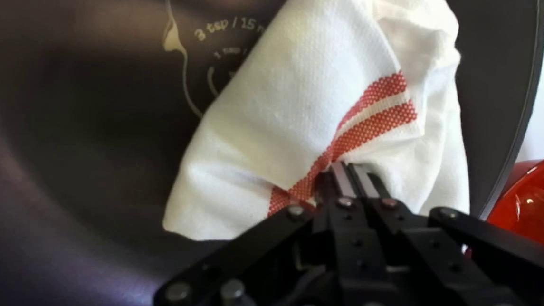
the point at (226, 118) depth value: 156 mm.
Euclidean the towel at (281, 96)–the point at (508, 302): 105 mm.
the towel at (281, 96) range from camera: 149 mm.
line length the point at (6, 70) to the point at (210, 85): 86 mm.
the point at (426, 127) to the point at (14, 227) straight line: 194 mm.
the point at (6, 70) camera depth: 152 mm.
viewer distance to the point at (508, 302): 74 mm.
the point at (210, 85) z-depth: 175 mm.
